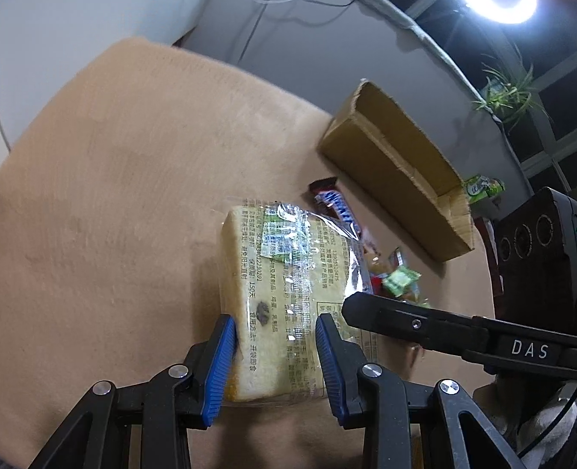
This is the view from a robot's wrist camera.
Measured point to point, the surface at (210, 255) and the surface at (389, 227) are 9.0 in apart.
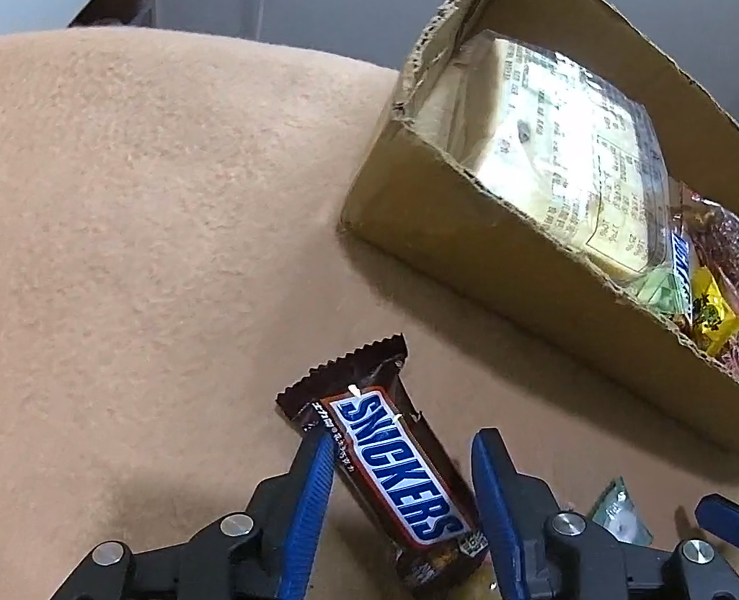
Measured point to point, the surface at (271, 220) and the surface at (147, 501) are 4.0 in apart.
